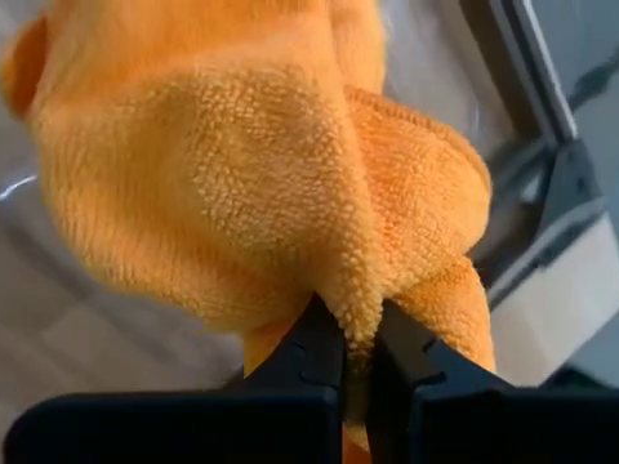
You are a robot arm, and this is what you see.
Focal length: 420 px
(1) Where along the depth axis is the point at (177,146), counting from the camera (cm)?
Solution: 9.6
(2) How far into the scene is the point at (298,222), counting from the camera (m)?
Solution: 0.088
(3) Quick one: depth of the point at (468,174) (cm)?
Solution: 10.4
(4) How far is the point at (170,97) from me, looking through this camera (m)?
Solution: 0.095
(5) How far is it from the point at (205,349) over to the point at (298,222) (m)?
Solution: 0.163
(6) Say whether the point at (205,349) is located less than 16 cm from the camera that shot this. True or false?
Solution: False.
